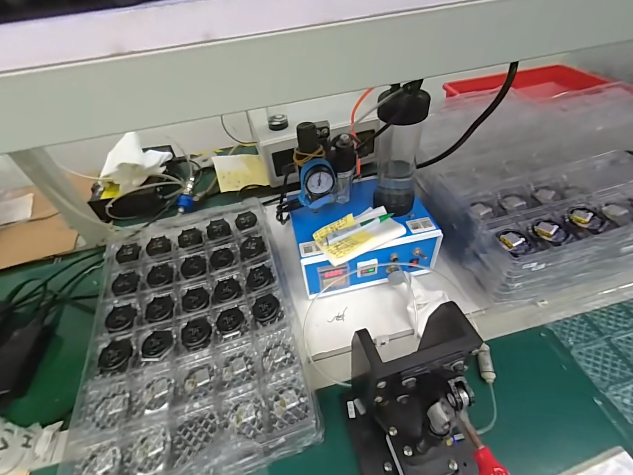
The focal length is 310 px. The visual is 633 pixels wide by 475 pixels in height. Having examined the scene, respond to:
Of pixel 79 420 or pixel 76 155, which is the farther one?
pixel 76 155

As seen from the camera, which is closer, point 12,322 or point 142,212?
point 12,322

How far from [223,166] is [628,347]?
0.88 metres

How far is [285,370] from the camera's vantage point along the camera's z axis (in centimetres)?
42.1

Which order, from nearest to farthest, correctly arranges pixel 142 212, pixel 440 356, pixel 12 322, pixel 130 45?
1. pixel 130 45
2. pixel 440 356
3. pixel 12 322
4. pixel 142 212

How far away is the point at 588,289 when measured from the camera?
0.50 metres

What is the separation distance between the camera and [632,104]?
73.5cm

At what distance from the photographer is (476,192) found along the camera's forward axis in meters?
0.52

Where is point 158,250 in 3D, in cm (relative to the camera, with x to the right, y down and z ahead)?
(-30.0, 2.5, 58.1)

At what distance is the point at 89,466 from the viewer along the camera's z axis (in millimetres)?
367

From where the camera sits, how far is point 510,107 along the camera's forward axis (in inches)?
26.73

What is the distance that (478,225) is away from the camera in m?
0.47

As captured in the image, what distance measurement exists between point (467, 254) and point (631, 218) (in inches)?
8.79

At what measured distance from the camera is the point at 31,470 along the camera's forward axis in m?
0.41

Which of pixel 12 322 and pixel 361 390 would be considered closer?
pixel 361 390

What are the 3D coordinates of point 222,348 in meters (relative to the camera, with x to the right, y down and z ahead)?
(-0.140, 0.165, 0.456)

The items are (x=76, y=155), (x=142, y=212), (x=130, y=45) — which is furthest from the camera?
(x=76, y=155)

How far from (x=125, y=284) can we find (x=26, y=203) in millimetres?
609

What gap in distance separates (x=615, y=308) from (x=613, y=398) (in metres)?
0.16

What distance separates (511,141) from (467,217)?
9.23 inches

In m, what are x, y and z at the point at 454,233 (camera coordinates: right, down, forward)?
(0.241, -0.006, 0.535)

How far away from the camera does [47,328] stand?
55.3 cm

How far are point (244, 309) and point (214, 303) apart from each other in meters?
0.06
